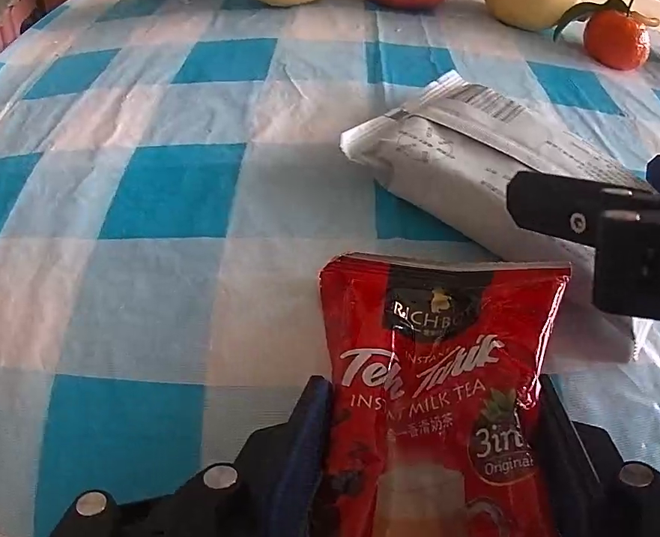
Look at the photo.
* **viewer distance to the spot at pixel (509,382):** 0.099 metres
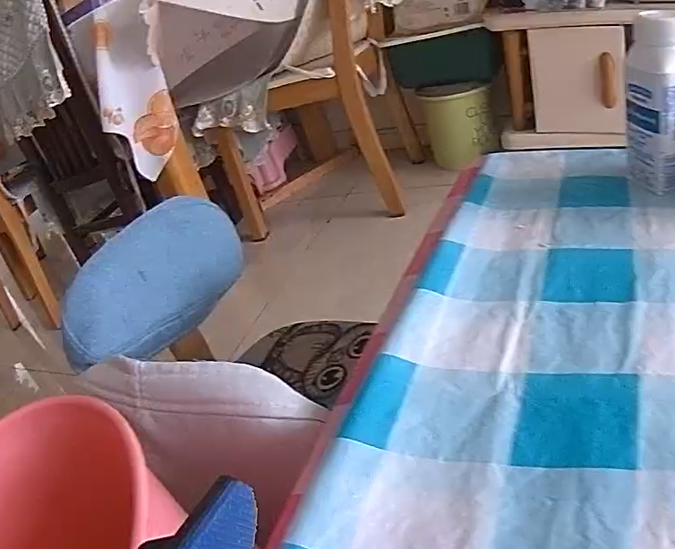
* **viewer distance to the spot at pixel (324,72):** 1.267 metres
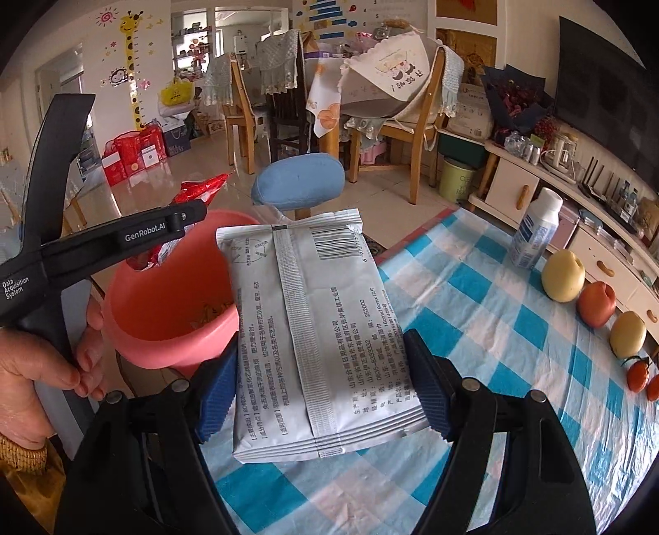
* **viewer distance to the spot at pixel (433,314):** 0.265 metres
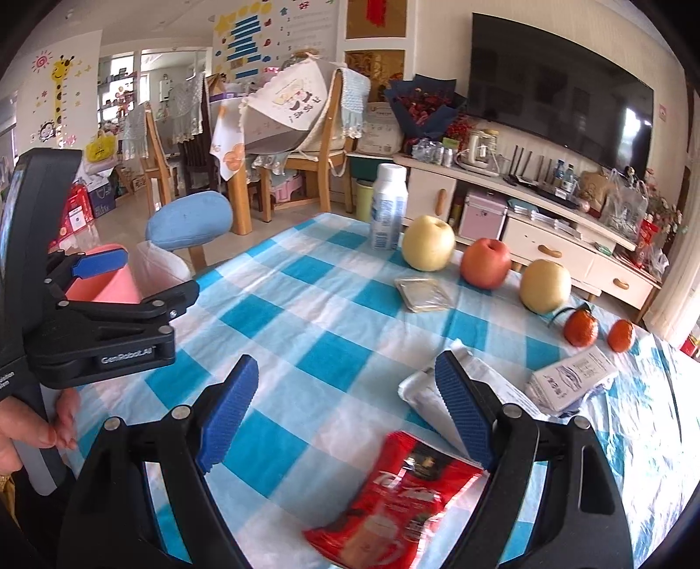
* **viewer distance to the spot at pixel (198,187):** 1.507 metres
